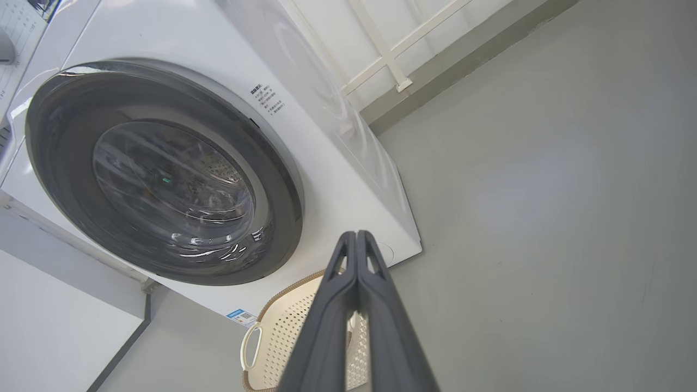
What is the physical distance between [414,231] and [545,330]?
11.15 inches

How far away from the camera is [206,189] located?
0.52 meters

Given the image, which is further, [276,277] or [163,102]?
[276,277]

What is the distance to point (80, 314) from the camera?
1.30 metres

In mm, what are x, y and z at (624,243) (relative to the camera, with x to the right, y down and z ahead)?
(410, 72, 376)

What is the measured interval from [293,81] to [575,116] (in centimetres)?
63.2

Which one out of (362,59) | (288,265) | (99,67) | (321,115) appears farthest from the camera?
(362,59)

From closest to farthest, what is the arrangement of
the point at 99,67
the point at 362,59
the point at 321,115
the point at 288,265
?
the point at 99,67, the point at 321,115, the point at 288,265, the point at 362,59

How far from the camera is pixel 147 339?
1327 mm

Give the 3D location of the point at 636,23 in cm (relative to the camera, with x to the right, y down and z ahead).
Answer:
(77.7, -45.8, 66.1)

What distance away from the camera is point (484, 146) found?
0.73 meters

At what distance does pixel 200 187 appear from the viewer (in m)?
0.52

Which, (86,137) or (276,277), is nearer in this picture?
(86,137)

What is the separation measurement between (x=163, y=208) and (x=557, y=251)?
2.449 ft

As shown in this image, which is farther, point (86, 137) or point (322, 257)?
point (322, 257)

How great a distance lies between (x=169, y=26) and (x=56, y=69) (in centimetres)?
17.3

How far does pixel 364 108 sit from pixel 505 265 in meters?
0.95

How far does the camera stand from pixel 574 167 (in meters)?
0.51

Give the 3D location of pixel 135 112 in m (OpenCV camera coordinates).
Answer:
(-0.304, -0.118, 0.376)

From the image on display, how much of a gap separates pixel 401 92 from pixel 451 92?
0.21 meters

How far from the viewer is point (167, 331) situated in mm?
1225

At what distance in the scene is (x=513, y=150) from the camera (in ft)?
2.12

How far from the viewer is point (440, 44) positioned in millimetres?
1163
